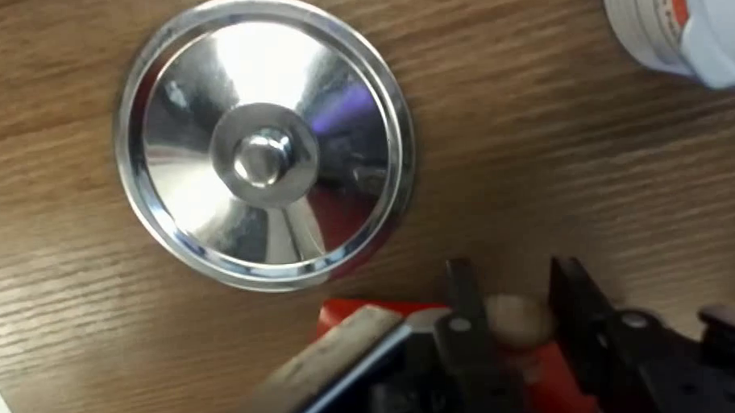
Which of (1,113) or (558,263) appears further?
(1,113)

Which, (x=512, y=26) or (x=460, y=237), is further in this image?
(x=460, y=237)

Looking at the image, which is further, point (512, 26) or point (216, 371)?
point (216, 371)

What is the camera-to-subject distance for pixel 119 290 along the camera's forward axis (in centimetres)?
23.2

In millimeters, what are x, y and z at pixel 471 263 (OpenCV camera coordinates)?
(39, 21, 217)

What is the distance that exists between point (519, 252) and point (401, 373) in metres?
0.107

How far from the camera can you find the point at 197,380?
0.240m

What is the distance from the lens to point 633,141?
0.653 ft

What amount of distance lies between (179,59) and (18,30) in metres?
0.054

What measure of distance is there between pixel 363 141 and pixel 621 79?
8.9 centimetres

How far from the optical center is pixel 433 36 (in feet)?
0.646

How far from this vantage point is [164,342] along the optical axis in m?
0.237

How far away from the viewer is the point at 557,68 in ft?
0.640

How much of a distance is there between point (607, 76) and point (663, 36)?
50mm

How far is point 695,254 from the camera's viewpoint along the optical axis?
20.8cm

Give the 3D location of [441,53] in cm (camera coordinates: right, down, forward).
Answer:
(2.5, -5.1, 19.8)

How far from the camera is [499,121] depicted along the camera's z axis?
202 mm

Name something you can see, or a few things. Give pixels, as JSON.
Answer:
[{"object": "small round pale knob", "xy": [518, 321]}]
